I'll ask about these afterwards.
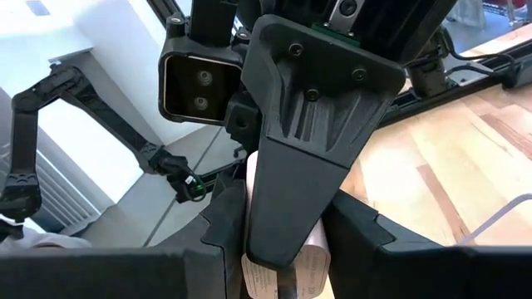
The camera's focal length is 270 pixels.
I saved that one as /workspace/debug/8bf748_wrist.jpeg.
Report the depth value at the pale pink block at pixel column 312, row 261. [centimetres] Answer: 8.4 cm
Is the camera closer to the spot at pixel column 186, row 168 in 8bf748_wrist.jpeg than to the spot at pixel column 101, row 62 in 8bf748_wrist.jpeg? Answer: yes
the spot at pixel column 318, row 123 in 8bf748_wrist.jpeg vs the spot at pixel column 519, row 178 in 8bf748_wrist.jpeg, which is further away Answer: the spot at pixel column 519, row 178 in 8bf748_wrist.jpeg
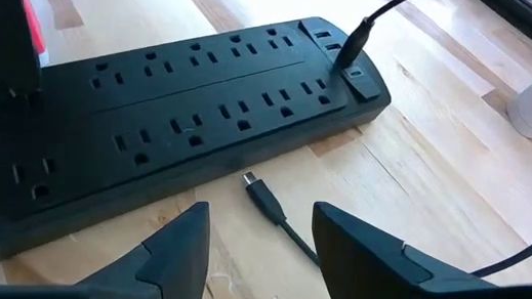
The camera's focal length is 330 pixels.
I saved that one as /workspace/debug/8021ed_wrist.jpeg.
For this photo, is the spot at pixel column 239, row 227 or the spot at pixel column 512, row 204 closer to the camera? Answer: the spot at pixel column 239, row 227
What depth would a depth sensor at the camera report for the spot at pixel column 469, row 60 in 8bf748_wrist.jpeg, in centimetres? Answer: 47.4 cm
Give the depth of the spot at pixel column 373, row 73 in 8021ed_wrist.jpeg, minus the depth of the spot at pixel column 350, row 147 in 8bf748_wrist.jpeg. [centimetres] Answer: 16.3 cm
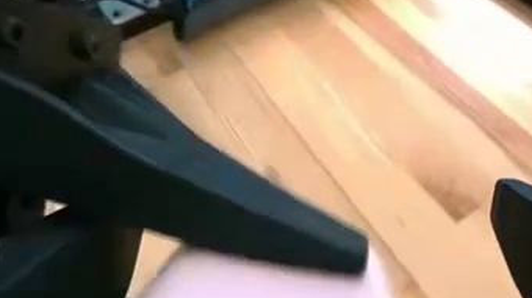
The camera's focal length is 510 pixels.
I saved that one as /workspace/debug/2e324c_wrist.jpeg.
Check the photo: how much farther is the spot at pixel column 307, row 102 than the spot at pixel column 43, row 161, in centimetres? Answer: 33.0 cm
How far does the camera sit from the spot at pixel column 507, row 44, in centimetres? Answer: 41.3 cm
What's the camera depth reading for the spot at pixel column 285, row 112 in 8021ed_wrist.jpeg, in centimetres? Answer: 22.2 cm
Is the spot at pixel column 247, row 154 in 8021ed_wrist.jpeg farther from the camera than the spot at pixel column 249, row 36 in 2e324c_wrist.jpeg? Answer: no
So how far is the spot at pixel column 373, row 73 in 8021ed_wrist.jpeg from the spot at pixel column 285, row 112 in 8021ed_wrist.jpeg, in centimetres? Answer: 8.0 cm
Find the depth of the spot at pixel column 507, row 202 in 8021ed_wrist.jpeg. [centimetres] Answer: 26.4 cm
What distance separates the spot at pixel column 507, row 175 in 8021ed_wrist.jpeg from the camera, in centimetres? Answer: 28.0 cm
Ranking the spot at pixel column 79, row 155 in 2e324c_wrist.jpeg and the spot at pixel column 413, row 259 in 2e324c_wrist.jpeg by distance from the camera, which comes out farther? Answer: the spot at pixel column 413, row 259 in 2e324c_wrist.jpeg
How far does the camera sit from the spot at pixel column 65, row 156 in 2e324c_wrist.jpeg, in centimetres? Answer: 8.1 cm
